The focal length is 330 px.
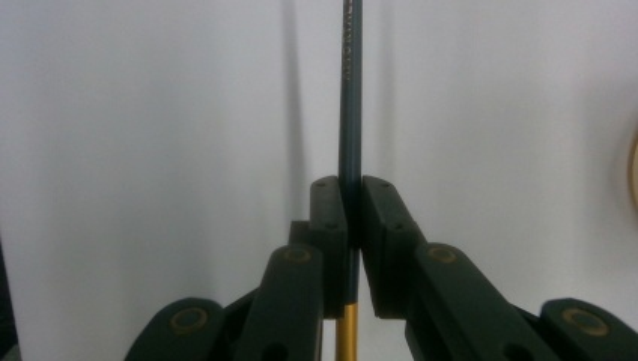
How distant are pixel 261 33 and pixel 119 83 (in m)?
0.063

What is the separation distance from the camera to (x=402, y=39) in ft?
0.501

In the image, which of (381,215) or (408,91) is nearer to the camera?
(381,215)

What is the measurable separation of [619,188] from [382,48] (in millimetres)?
157

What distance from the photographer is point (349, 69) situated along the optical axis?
0.283 feet

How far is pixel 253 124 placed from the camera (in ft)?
0.477

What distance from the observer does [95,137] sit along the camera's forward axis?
136mm

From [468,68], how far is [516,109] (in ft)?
0.112

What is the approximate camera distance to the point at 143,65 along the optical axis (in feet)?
0.445

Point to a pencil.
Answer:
(348, 113)

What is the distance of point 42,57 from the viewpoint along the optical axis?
5.10 inches

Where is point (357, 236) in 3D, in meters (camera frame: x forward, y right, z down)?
(0.093, 0.011, 0.016)

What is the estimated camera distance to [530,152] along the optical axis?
0.170 metres

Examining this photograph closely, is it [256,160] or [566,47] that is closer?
[256,160]

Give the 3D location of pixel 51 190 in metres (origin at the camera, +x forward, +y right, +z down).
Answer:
(0.135, -0.111, 0.004)

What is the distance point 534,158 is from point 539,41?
6.0cm

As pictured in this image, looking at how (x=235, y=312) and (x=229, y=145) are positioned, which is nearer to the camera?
(x=235, y=312)

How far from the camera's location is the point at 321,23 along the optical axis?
5.74 inches
